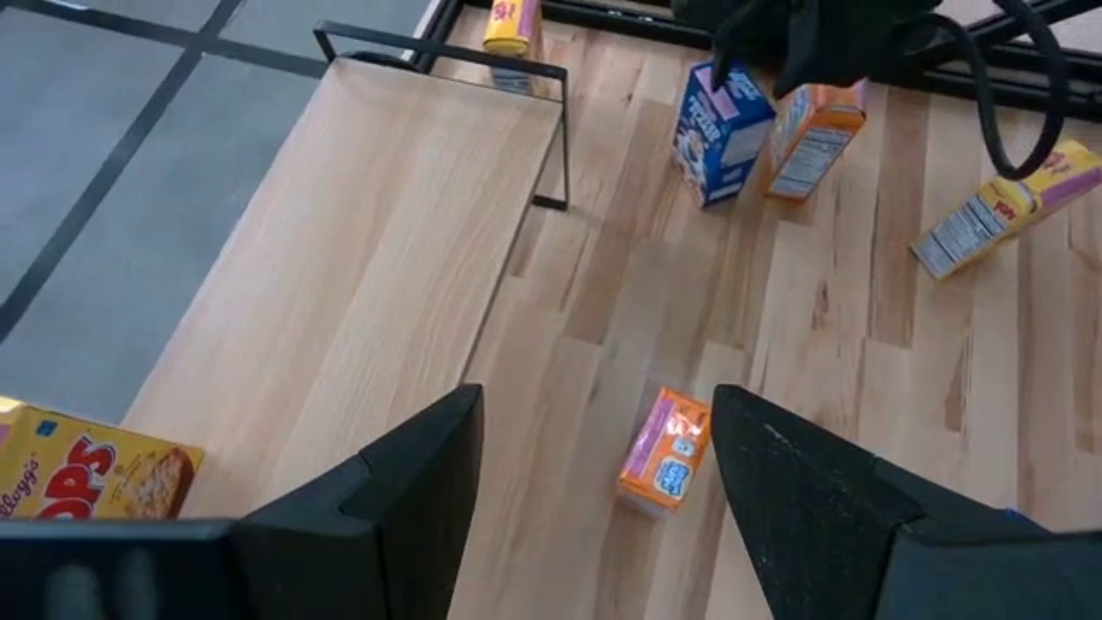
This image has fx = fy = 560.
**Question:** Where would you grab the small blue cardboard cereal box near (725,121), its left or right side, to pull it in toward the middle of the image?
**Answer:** left

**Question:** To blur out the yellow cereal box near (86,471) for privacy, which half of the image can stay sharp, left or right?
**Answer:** right

